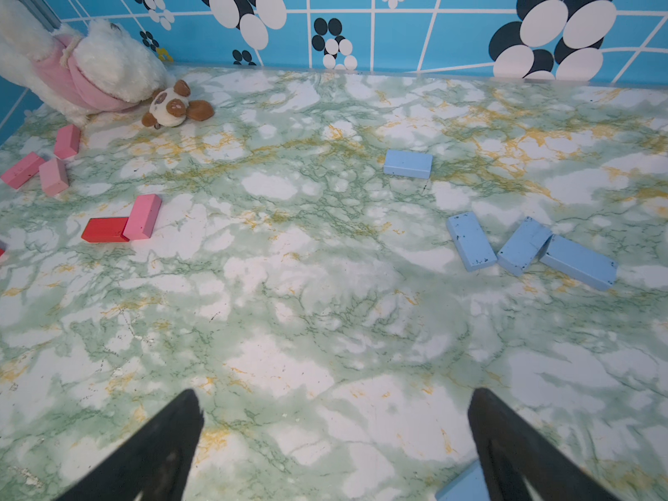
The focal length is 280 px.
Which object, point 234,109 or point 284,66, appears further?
point 284,66

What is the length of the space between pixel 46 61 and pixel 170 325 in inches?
16.72

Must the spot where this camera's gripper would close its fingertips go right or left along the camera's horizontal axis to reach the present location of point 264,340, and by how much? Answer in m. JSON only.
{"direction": "left", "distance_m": 0.072}

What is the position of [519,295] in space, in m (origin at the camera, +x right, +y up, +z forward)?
(0.191, -0.043, 0.295)

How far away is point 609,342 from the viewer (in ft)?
0.886

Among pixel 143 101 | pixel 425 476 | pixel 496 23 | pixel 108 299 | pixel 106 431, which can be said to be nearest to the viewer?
pixel 425 476

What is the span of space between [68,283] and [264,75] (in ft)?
1.419

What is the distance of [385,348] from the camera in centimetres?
28.2

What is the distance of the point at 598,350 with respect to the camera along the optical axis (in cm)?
26.8

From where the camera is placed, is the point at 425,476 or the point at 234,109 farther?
the point at 234,109

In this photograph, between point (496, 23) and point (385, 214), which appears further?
point (496, 23)

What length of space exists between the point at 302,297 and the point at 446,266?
6.44 inches

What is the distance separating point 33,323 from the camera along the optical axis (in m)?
0.326

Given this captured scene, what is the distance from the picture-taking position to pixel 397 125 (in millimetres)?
418

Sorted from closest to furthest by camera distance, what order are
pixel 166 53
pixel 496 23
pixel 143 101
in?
pixel 496 23 < pixel 143 101 < pixel 166 53

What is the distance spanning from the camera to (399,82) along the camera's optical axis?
46.3 centimetres

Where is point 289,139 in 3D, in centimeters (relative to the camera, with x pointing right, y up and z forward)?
(-6.9, 16.0, 42.7)

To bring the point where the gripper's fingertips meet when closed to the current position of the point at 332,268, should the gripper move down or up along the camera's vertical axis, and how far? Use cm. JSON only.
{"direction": "up", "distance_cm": 3.0}

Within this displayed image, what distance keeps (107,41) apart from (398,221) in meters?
0.483

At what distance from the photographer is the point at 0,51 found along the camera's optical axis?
16.29 inches

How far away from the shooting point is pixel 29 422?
27.9cm

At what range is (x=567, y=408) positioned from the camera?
25.0cm

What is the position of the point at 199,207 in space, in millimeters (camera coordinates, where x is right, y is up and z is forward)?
(-187, 57, 384)

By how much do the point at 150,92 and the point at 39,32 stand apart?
0.139 meters

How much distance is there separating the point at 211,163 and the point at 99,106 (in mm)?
233

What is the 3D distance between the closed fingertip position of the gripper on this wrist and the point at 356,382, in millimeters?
189

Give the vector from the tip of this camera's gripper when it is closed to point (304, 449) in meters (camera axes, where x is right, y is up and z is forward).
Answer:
(-0.025, -0.115, 0.155)
